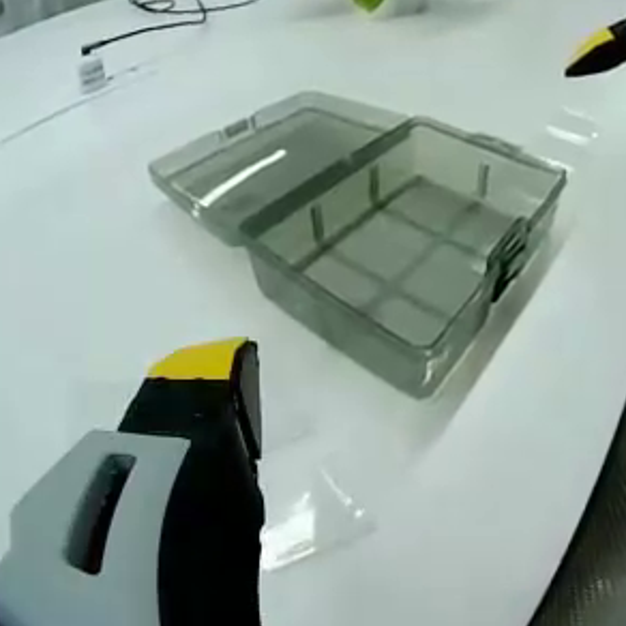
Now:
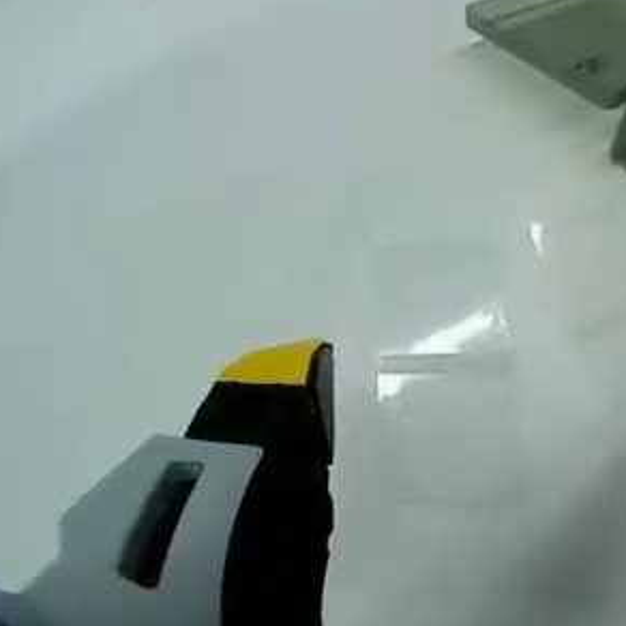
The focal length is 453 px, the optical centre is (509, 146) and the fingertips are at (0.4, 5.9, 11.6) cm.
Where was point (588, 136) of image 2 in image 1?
[244, 277]
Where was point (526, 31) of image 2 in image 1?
[197, 180]
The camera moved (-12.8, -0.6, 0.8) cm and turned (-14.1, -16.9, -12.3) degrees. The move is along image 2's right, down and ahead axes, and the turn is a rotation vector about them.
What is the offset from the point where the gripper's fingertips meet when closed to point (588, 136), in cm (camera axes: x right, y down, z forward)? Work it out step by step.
Match in image 1: (244, 277)
Lens distortion: too large to triangulate
Estimated depth: about 25.5 cm
Right of the camera = (x - centre x) * depth / focal length = (588 - 509) * 25.5 / 453 = 4.4 cm
Down from the camera = (y - centre y) * depth / focal length = (136 - 146) * 25.5 / 453 = -0.6 cm
From the fingertips = (right, down, depth) - fingertips = (4.4, -0.6, 25.5) - (0.4, 5.9, 11.6) = (4.0, -6.5, 13.9) cm
Is that point where the fingertips would close? no
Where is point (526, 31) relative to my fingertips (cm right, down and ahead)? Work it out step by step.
Match in image 1: (197, 180)
Lens distortion: too large to triangulate
Estimated depth: about 27.3 cm
Right of the camera: about 1.1 cm
Down from the camera: about -7.1 cm
From the fingertips = (right, down, depth) - fingertips = (1.1, -7.1, 27.3) - (0.4, 5.9, 11.6) = (0.7, -13.0, 15.7) cm
Is that point where the fingertips would close? no
